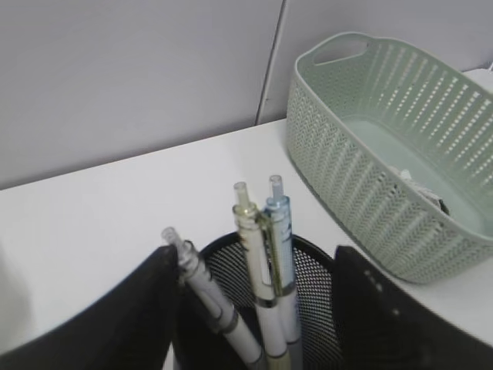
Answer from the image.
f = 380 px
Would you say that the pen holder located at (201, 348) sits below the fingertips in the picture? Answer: Yes
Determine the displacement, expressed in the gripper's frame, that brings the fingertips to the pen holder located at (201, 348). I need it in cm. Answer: Left by 2.4 centimeters; down by 6.2 centimeters; forward by 3.5 centimeters
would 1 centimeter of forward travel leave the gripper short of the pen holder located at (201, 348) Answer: Yes
